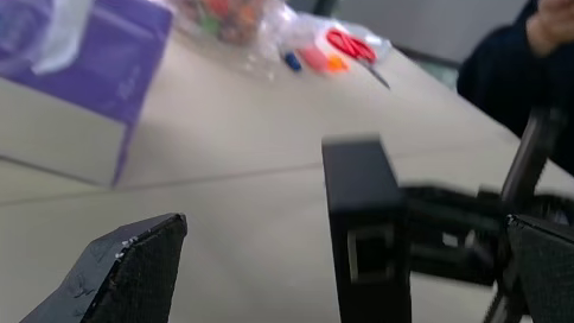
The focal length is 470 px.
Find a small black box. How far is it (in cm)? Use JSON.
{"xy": [365, 196], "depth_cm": 13.9}
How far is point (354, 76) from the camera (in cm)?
59.1
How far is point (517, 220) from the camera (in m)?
0.11
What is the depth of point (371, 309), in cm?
15.2
